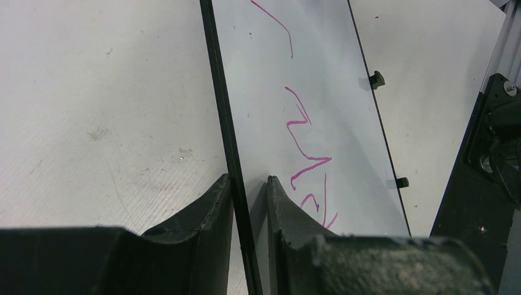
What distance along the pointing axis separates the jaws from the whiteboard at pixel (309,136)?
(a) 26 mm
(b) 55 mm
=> b
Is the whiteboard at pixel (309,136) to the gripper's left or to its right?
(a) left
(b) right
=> b
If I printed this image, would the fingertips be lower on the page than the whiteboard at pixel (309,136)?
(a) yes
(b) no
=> a
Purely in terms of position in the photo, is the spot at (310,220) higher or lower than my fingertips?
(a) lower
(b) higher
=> a
